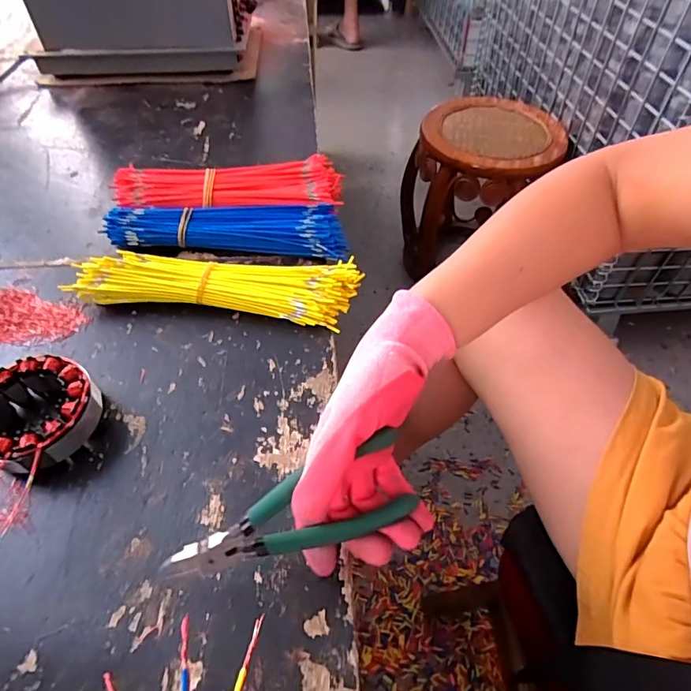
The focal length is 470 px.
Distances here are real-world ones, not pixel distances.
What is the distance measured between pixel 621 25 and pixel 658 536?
0.90 meters

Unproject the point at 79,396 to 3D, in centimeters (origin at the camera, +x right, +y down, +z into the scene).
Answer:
(-20.2, 3.9, 35.8)

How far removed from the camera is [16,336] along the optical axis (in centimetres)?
43.3

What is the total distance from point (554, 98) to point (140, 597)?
1.22m

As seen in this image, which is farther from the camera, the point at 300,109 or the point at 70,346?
the point at 300,109

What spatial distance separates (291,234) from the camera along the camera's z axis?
0.50 meters

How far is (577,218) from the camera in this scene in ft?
1.03

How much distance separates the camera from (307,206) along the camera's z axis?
20.74 inches

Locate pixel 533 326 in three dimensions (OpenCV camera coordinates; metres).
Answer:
(0.175, -0.017, 0.439)

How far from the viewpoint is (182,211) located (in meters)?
0.51

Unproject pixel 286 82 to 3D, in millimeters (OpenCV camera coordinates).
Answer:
(-97, -433, 777)

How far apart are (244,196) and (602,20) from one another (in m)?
0.83

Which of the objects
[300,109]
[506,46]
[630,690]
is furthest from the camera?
[506,46]

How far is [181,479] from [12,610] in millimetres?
123

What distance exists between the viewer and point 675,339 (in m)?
1.14

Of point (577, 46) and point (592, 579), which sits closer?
point (592, 579)

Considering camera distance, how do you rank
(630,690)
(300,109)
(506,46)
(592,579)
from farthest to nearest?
1. (506,46)
2. (300,109)
3. (592,579)
4. (630,690)

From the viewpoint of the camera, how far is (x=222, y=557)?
273 millimetres

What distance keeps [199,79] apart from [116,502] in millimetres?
692

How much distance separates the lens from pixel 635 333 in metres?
1.15

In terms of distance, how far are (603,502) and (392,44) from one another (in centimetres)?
252.2

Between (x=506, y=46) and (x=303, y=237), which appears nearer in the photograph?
(x=303, y=237)

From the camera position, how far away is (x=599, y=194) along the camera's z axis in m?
0.31
